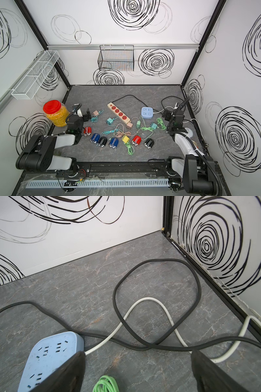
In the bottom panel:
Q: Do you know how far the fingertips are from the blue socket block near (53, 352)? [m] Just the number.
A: 0.205
